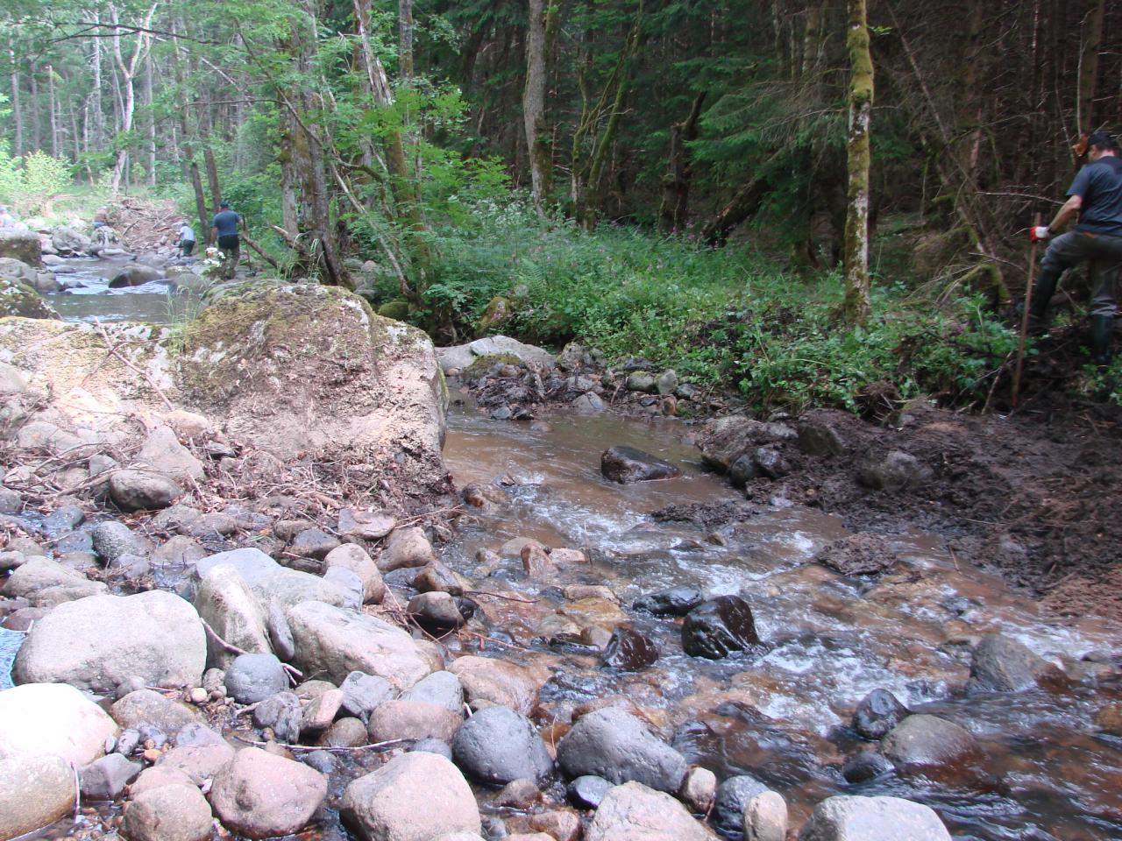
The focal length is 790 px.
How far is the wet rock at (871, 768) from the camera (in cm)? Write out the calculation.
Endpoints: (842, 776), (889, 760)
True size ≈ 21.2 cm
Apparent size = sqrt((889 - 842)^2 + (776 - 760)^2) = 50 px
Distance from the camera = focal length * true size / apparent size = 790 * 21.2 / 50 = 335.0 cm
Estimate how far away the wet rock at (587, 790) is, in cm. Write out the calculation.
Endpoints: (567, 787), (612, 787)
True size ≈ 17.7 cm
Apparent size = 612 - 567 = 45 px
Distance from the camera = focal length * true size / apparent size = 790 * 17.7 / 45 = 310.7 cm
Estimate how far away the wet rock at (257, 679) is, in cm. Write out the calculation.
Endpoints: (224, 681), (290, 681)
True size ≈ 28.3 cm
Apparent size = 290 - 224 = 66 px
Distance from the camera = focal length * true size / apparent size = 790 * 28.3 / 66 = 338.7 cm
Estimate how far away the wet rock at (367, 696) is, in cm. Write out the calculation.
Endpoints: (380, 676), (347, 713)
True size ≈ 21.0 cm
Apparent size = sqrt((380 - 347)^2 + (713 - 676)^2) = 50 px
Distance from the camera = focal length * true size / apparent size = 790 * 21.0 / 50 = 331.8 cm
